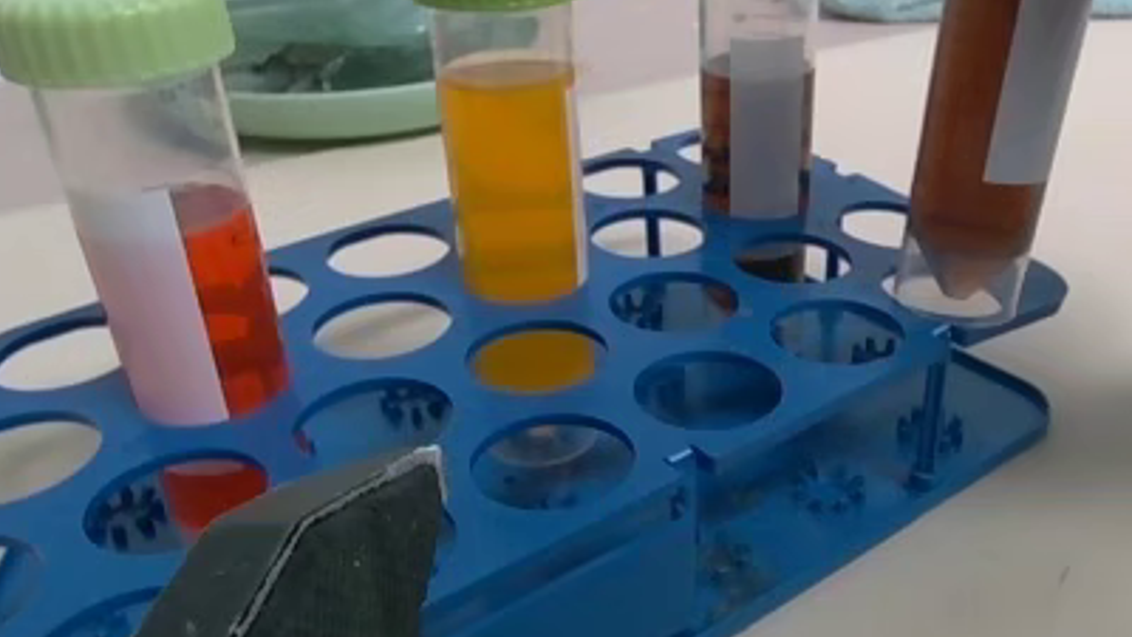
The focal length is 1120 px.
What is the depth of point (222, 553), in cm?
7.1
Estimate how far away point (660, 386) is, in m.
0.221
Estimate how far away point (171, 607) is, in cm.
6.6
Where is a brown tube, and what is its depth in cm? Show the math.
Position in the image: (1000, 58)
Opposite edges: (944, 6), (1084, 26)
Size in the image = √((1084 - 944)² + (26 - 6)²) = 141 px
Physical size ≈ 2.6 cm
Distance = focal length × physical size / size in the image = 1120 × 2.6 / 141 = 20.7 cm
